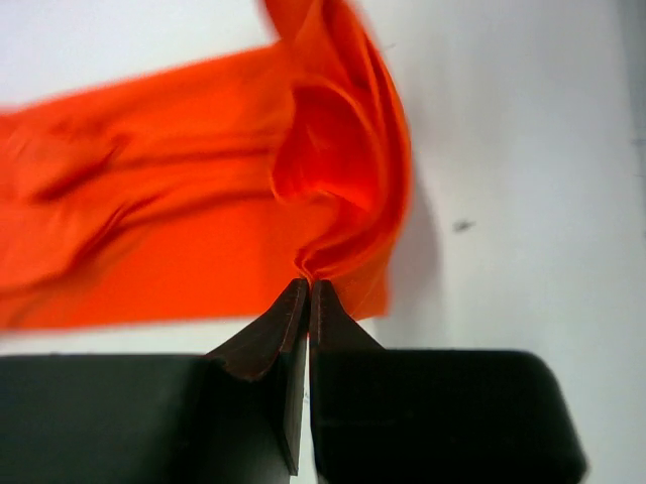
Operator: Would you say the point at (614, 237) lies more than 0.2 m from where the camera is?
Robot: yes
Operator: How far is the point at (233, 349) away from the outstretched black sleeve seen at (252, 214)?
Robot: I'd need a view that shows the outstretched black sleeve, and this one doesn't.
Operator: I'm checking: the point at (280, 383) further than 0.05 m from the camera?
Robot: yes
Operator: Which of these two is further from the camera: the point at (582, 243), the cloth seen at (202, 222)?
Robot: The farther one is the cloth seen at (202, 222).
